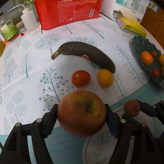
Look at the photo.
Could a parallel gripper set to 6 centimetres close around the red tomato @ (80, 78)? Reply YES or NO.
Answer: YES
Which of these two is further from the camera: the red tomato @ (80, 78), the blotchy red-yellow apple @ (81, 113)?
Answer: The red tomato lies farther out.
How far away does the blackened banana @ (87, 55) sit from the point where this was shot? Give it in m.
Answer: The blackened banana @ (87, 55) sits about 0.157 metres away.
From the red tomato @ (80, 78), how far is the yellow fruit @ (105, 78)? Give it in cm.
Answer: Close to 4.5 centimetres.
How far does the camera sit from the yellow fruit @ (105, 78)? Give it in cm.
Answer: It's 13.4 centimetres away.
